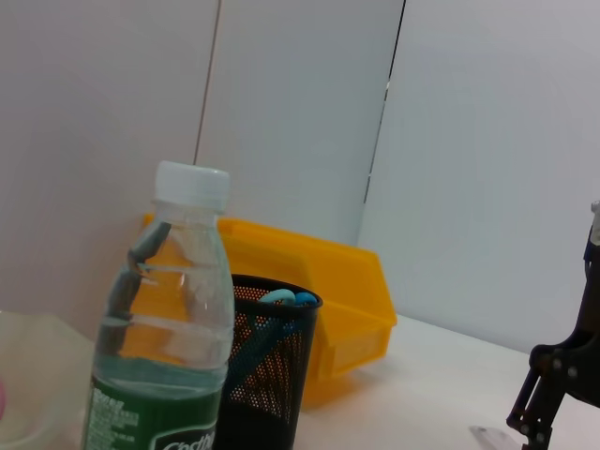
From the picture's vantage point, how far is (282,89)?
681 millimetres

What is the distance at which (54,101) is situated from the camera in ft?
1.459

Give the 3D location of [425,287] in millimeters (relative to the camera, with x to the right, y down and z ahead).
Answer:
(201, 92, 872)

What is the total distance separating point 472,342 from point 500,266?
0.116 metres

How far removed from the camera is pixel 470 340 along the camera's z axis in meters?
0.800

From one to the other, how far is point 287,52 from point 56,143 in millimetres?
317

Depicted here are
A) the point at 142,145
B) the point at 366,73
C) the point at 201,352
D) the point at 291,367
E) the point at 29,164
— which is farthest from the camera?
the point at 366,73

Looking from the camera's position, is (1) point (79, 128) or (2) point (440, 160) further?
(2) point (440, 160)

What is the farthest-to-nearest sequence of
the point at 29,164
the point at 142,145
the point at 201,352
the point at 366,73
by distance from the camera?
the point at 366,73 → the point at 142,145 → the point at 29,164 → the point at 201,352

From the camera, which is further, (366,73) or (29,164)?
(366,73)

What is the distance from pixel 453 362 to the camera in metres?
0.675

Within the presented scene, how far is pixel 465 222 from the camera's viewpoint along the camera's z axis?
842 millimetres

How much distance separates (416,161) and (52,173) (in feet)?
1.876

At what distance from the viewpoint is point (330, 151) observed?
805 mm

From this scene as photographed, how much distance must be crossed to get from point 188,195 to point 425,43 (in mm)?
729

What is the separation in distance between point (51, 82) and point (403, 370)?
0.434m

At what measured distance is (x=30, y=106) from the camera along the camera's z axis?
1.408ft

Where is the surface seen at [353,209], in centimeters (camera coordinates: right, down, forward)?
(9.5, -2.8, 90.1)

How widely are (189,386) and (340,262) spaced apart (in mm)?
345

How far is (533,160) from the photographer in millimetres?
794

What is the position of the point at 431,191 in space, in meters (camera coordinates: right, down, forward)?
(0.209, -0.054, 0.867)

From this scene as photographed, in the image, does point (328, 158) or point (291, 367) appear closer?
point (291, 367)

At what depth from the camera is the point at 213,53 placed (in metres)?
0.575
